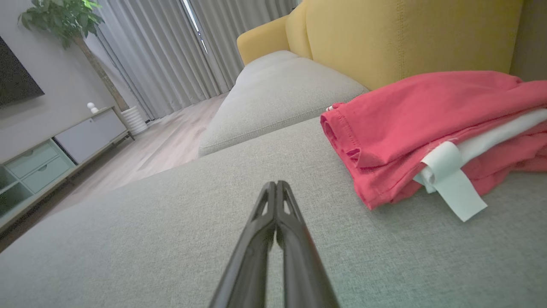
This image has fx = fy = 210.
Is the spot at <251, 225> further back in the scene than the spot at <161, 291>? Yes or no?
No.

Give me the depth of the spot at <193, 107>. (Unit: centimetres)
333.2 cm.

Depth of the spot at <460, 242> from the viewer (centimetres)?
14.4 cm.

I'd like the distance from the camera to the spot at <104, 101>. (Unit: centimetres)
288.2 cm.

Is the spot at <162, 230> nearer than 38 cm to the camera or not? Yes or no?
Yes.

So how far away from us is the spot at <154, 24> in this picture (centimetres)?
302.9 cm.

